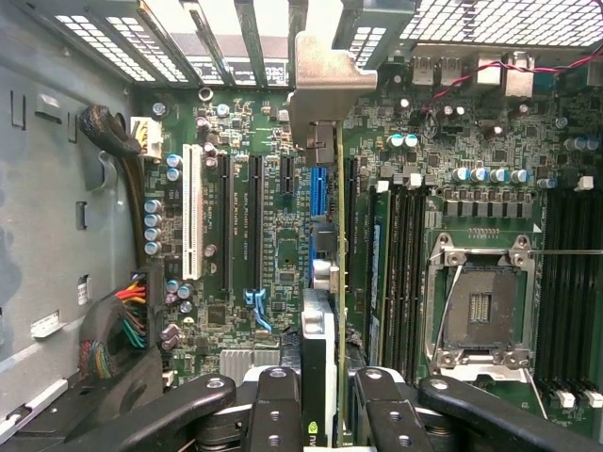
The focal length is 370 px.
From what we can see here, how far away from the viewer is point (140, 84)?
0.230 meters

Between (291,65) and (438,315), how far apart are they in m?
0.187

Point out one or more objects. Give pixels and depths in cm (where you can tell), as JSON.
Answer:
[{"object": "empty processor socket", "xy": [481, 307], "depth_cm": 25.6}, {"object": "motherboard", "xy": [245, 235], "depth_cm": 24.8}, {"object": "gpu", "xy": [320, 334]}]

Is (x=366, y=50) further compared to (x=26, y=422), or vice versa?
(x=366, y=50)

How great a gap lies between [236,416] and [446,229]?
20.2cm

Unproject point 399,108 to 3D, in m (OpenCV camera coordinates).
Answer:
(0.066, -0.080, 0.244)

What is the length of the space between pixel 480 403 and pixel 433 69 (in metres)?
0.204

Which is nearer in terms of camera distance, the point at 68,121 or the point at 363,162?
the point at 68,121

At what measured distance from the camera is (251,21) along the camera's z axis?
0.492ft

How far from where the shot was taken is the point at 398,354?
0.838 feet

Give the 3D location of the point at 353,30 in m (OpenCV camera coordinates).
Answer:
(0.022, -0.083, 0.153)

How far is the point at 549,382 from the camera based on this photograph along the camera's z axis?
10.12 inches

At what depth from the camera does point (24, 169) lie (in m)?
0.146

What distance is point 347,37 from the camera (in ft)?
0.524

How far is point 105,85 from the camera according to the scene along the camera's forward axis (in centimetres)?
20.4

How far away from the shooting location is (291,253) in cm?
25.0

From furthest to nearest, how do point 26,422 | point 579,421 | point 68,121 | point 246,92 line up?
point 579,421 → point 246,92 → point 68,121 → point 26,422

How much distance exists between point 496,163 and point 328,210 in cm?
11.9
